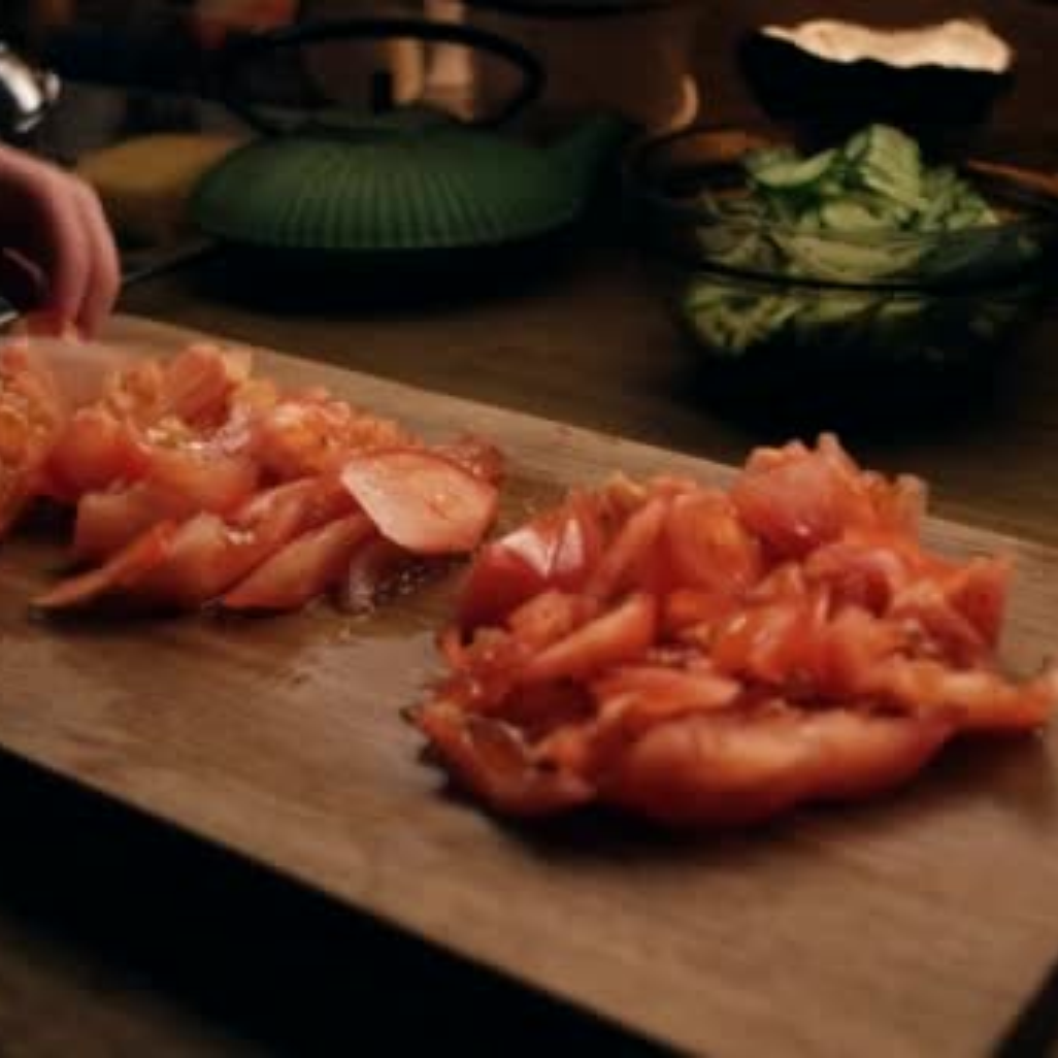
Need the farther of the chopped tomato pile at (722,648) and the glass bowl at (855,276) from the camera. The glass bowl.
Need the farther of the sliced tomato at (765,762) and the dark bowl at (864,94) from the camera. The dark bowl.
Need the farther of the green ceramic teapot at (394,174) and pixel (669,552) from the camera. The green ceramic teapot at (394,174).
Need the farther of pixel (576,75) and pixel (326,657) from the camera. Pixel (576,75).
What is the distance between pixel (326,657) and the green ceramic teapot at (394,174), measured point to point? 359 mm.
Give me the range from the camera to pixel (385,691). 829 mm.
